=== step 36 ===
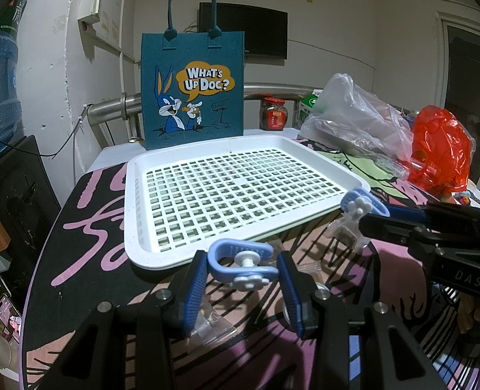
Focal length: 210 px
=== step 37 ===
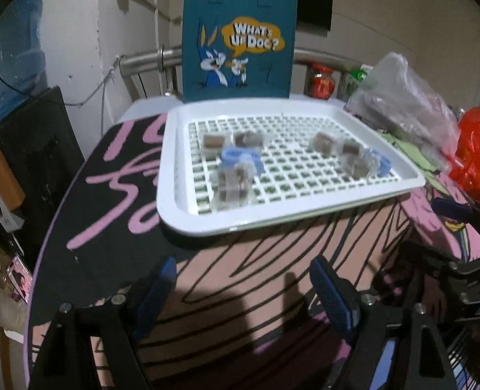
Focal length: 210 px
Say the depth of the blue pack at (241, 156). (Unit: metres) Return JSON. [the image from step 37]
{"value_m": 0.198}
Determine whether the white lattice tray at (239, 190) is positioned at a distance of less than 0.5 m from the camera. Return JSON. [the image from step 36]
{"value": true}
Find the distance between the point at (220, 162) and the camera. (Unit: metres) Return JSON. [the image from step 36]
{"value_m": 0.355}
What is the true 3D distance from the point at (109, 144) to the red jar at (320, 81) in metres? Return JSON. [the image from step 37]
{"value_m": 0.533}
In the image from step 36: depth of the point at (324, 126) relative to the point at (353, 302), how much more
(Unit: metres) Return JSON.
{"value_m": 0.325}
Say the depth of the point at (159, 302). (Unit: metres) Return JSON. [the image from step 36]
{"value_m": 0.069}
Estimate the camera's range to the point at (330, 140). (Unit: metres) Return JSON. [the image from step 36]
{"value_m": 0.472}
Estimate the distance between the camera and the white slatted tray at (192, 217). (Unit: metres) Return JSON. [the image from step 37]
{"value_m": 0.132}
